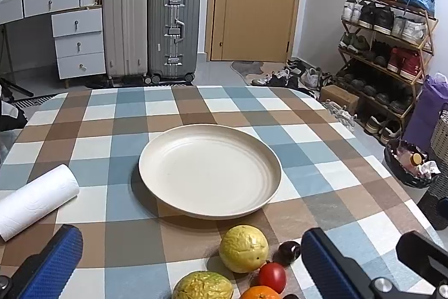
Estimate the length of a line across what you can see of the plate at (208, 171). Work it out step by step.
Actual size ≈ 22.2 cm
Edge pixels: (139, 171), (281, 171)
Size in pixels = 281 - 139 = 142 px
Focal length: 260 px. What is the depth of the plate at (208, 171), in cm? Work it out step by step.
Depth = focal length * actual size / size in pixels = 260 * 22.2 / 142 = 40.6 cm
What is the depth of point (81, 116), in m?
0.558
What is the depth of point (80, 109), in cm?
59.0
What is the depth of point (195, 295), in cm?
21.4
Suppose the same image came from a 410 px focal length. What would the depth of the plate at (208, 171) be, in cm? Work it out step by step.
Depth = focal length * actual size / size in pixels = 410 * 22.2 / 142 = 64.1 cm
